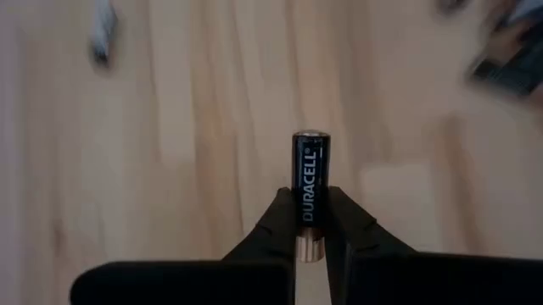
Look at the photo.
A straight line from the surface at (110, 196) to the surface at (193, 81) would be 9 cm long.
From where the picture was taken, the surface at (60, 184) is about 17 cm away.
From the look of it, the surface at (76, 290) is 4 cm from the camera.
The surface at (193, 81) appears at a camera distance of 17 cm.
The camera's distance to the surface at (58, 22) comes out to 19 cm.
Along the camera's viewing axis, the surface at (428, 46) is 17 cm out.
